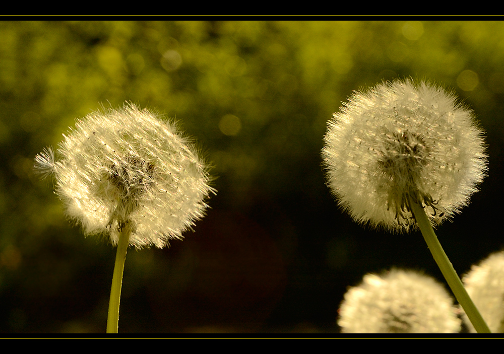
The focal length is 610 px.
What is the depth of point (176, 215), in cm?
18.7
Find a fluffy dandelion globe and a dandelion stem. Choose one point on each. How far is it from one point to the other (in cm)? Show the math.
Fluffy dandelion globe: pixel (129, 176), depth ≈ 18.1 cm
Dandelion stem: pixel (447, 268), depth ≈ 15.0 cm
Difference in the image plane ≈ 8.8 cm
Depth difference = 18.1 - 15.0 = 3.1 cm
Distance = √(difference in the image plane² + depth difference²) = √(8.8² + 3.1²) = 9.3 cm
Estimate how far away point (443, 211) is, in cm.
18.0
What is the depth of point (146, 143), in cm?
18.6
